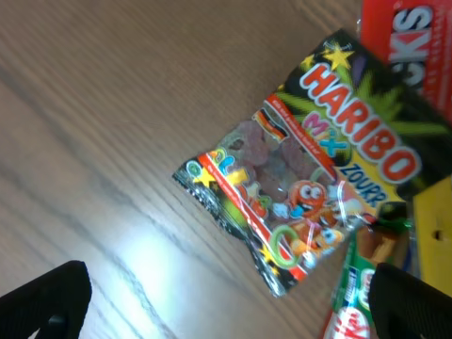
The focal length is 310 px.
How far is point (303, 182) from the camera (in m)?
0.21
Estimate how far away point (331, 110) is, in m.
0.21
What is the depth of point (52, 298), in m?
0.08
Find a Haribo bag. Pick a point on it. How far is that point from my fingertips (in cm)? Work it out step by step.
Where the fingertips would meet: at (224, 278), depth ≈ 9.5 cm
Haribo bag: at (345, 145), depth ≈ 20.4 cm
Forward = object depth - fingertip depth = 20.4 - 9.5 = 10.9 cm
Right of the fingertips ≈ 8.0 cm
Down from the fingertips ≈ -5.0 cm
Distance = √(forward² + right² + down²) = √(10.9² + 8.0² + (-5.0)²) = 14.4 cm
